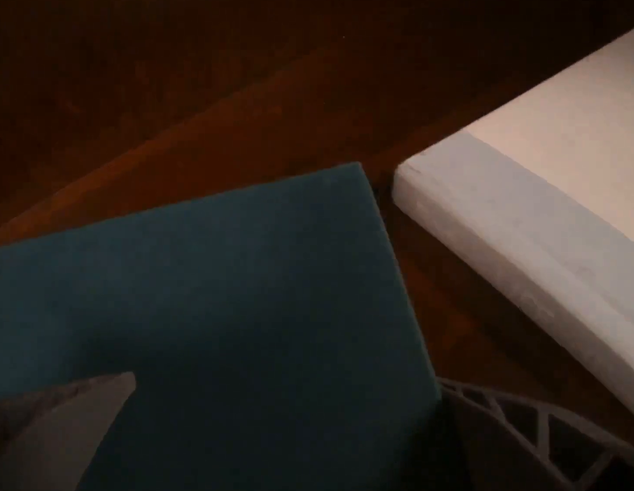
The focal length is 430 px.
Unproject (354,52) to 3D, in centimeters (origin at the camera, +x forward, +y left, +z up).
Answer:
(26.4, -2.5, 12.0)

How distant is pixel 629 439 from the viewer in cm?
11.5

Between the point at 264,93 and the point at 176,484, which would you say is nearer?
the point at 176,484

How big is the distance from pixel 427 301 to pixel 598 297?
53 mm

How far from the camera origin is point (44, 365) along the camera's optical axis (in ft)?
0.374

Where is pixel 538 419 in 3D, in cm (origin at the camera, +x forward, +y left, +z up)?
(7.7, -4.2, -3.2)

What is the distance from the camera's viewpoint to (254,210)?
13.6 centimetres

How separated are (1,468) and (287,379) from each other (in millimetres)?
65

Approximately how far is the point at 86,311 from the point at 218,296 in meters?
0.044

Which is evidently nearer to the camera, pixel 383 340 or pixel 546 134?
pixel 383 340

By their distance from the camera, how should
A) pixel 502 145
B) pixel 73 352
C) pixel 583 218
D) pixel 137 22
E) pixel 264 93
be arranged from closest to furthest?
pixel 73 352
pixel 583 218
pixel 502 145
pixel 137 22
pixel 264 93

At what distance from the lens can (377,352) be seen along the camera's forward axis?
10.5 cm

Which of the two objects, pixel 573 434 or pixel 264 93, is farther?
pixel 264 93

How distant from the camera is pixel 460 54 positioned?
25.0 centimetres

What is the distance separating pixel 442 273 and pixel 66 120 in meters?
0.197

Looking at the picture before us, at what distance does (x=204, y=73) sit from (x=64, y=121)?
0.270 ft

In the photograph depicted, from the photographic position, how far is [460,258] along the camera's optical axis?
0.526 ft

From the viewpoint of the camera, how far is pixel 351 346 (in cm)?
10.7

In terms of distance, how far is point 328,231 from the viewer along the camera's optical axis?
0.128 m

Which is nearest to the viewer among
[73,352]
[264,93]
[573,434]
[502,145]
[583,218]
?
[573,434]

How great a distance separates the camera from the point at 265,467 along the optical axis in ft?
0.307

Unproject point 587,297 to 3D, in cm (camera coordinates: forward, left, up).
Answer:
(12.6, -8.1, -1.5)

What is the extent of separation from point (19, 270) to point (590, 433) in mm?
170
